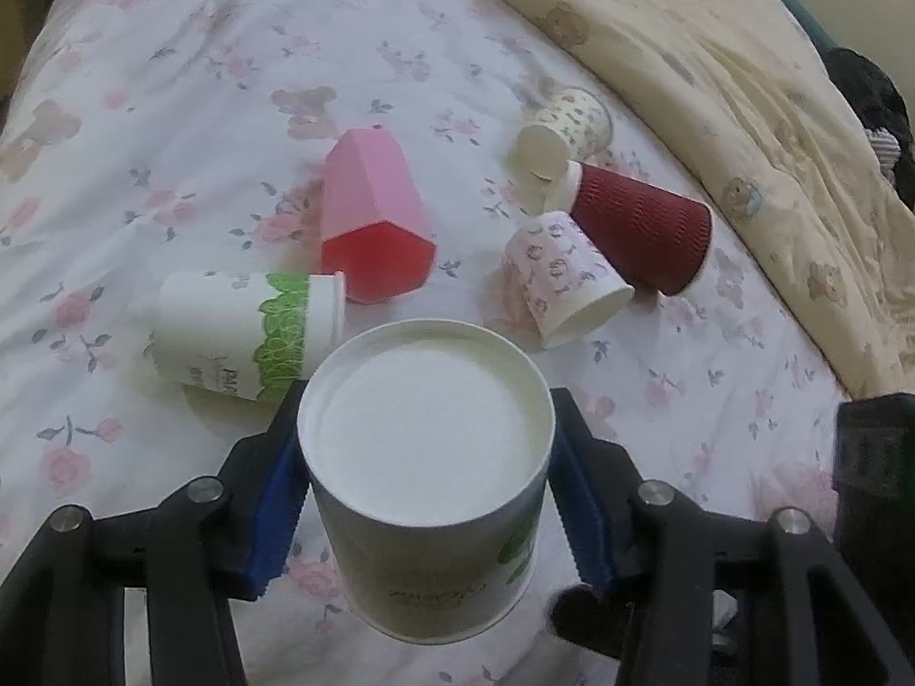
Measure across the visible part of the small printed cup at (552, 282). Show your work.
Actual span ≈ 5.7 cm
Edges: (526, 301), (599, 250)
Apparent span = sqrt((599 - 526)^2 + (301 - 250)^2) = 89 px
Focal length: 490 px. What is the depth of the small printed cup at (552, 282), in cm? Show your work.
Depth = focal length * actual span / apparent span = 490 * 5.7 / 89 = 31.4 cm
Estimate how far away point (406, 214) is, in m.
0.26
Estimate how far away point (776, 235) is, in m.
0.46
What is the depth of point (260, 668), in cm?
15.8
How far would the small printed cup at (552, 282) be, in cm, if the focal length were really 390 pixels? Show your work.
Depth = focal length * actual span / apparent span = 390 * 5.7 / 89 = 25.0 cm
